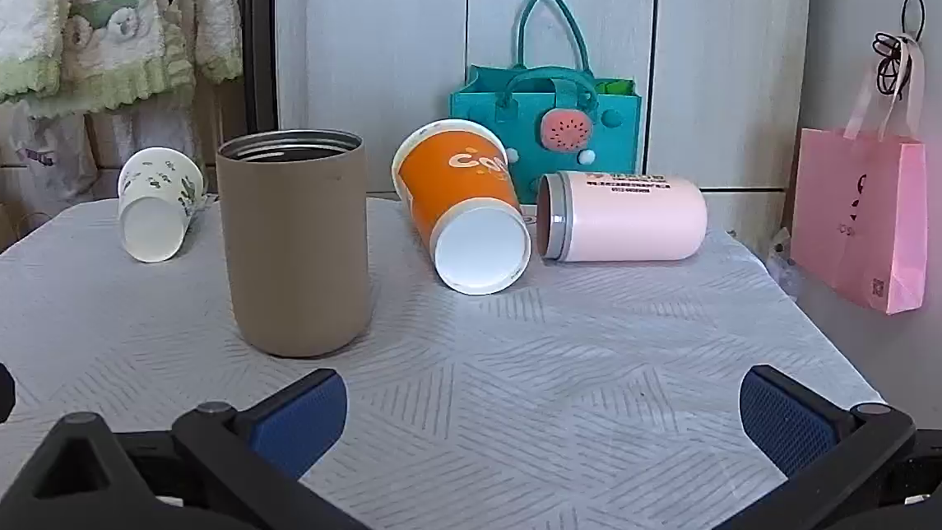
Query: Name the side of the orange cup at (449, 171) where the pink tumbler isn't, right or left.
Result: left
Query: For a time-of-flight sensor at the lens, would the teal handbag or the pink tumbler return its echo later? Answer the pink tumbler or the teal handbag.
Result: the teal handbag
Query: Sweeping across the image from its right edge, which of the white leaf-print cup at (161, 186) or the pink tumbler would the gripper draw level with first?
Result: the pink tumbler
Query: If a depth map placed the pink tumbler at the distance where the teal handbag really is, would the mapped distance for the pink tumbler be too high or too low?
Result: too high
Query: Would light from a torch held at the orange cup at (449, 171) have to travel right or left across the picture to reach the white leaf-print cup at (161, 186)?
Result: left
